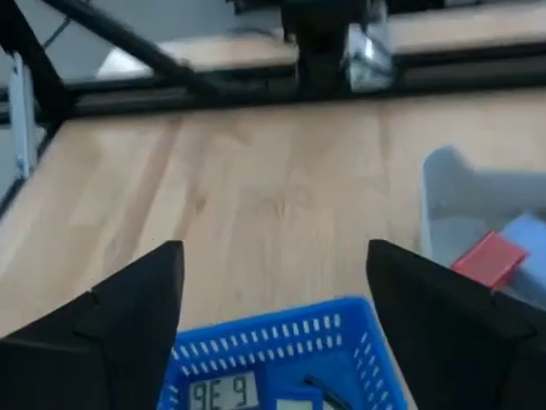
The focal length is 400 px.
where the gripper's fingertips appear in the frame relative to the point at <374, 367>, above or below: above
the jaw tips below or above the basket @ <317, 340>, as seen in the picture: above
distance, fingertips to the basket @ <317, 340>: 8 inches
